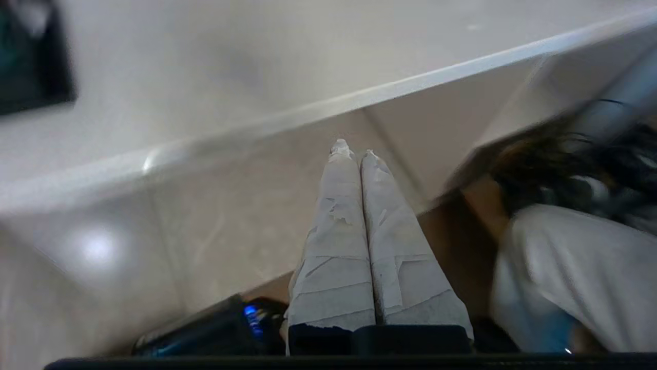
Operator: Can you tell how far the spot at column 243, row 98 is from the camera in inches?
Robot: 18.0
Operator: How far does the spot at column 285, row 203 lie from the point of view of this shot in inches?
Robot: 53.7
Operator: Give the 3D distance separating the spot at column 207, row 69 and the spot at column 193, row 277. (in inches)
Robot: 36.0
